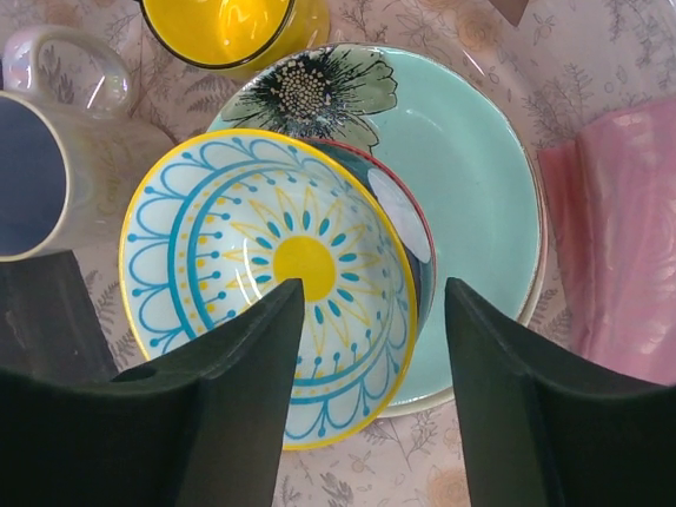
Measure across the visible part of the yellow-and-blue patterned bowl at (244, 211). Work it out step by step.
True span ≈ 12.0 cm
Edges: (137, 191), (407, 368)
Span in pixels = √((407 - 137)² + (368 - 191)²) = 323 px
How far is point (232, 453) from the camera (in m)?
0.078
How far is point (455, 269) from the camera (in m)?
0.251
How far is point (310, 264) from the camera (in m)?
0.209
